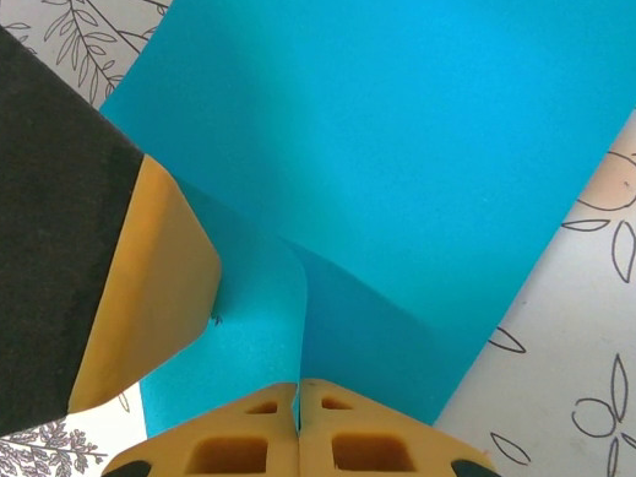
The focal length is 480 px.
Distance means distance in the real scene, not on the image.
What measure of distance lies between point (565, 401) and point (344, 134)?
6.4cm

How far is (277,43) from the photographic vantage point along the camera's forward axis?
0.104 metres

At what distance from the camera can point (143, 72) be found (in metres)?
0.112

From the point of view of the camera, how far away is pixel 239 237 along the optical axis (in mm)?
103

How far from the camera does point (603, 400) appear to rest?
8.5 cm

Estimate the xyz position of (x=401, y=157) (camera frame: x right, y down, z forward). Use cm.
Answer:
(1.6, -1.6, 9.5)

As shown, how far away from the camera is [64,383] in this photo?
60mm

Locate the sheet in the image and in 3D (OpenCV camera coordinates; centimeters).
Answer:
(430, 122), at (2.2, -2.3, 9.4)

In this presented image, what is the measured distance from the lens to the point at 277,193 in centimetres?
10.1

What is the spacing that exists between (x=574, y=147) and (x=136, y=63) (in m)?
0.096

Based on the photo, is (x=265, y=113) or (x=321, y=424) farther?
(x=265, y=113)

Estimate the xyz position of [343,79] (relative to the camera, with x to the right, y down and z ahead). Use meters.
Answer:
(0.005, -0.033, 0.099)

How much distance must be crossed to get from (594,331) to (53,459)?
0.117 m

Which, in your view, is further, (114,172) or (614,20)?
(614,20)

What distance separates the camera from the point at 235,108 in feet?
0.344

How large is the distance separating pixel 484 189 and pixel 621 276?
0.028 metres

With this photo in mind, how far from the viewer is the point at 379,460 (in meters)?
0.075
